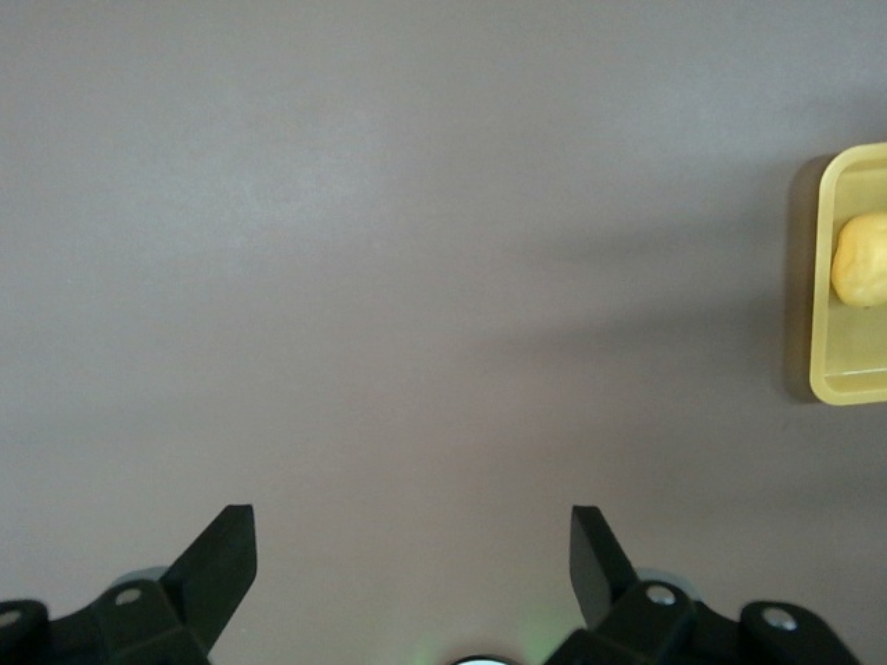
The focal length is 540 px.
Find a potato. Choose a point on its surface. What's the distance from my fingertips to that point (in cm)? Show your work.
Where the fingertips would meet: at (414, 541), depth ≈ 16.4 cm
Potato: at (861, 259), depth ≈ 52.3 cm
Ahead = object depth − fingertip depth = 52.3 − 16.4 = 35.9 cm
Right of the fingertips ≈ 41.7 cm
Down from the fingertips ≈ -14.0 cm
Total distance = √(ahead² + right² + down²) = √(35.9² + 41.7² + (-14.0)²) = 56.8 cm
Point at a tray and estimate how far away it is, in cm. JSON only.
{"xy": [848, 376], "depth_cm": 57.8}
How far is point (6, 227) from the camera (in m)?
0.54
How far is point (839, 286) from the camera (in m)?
0.54
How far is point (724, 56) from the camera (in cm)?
50.7
